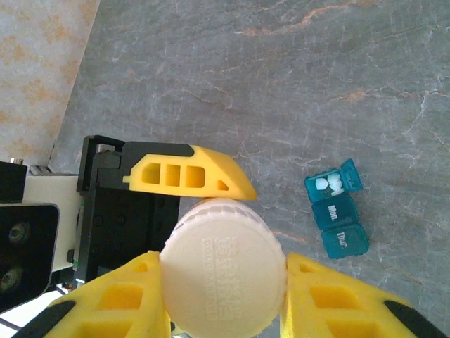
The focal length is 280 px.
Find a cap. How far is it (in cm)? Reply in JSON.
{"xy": [222, 258], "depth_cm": 8.0}
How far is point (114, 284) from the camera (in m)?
0.070
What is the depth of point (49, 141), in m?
0.680
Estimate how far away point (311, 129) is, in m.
0.314
